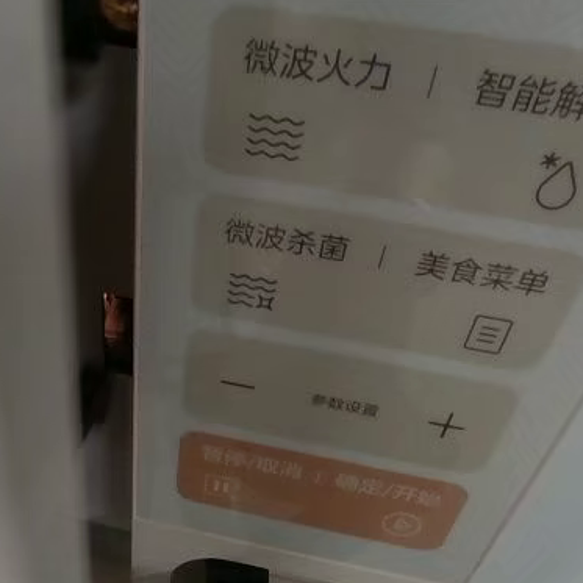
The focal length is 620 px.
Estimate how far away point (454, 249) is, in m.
0.091
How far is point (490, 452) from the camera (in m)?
0.113
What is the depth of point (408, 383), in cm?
10.8
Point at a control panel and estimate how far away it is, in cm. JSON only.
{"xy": [361, 261], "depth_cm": 9.6}
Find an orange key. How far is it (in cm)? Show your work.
Location: (322, 490)
Edges: (179, 464), (456, 520)
Size in pixels = sqrt((456 - 179)^2 + (520 - 464)^2) = 283 px
Real size ≈ 5.9 cm
Depth = focal length * real size / size in pixels = 620 * 5.9 / 283 = 12.9 cm
